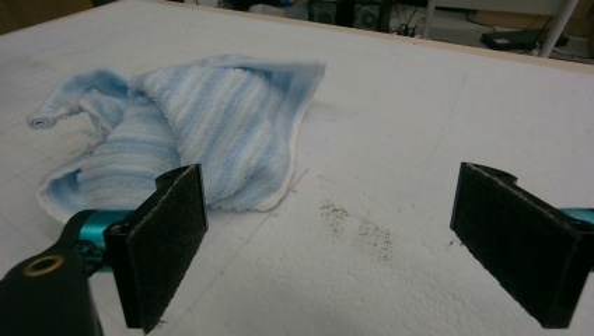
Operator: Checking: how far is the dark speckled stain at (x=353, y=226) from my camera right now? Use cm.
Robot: About 18.5 centimeters.
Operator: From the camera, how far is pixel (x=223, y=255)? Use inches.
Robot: About 6.9 inches.
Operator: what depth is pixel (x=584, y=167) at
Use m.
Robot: About 0.209 meters.
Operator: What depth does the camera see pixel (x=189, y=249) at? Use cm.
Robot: About 8.2 centimeters.
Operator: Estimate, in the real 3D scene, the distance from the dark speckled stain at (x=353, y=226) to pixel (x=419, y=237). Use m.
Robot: About 0.038 meters.
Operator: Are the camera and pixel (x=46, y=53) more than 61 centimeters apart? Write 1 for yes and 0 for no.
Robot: 0
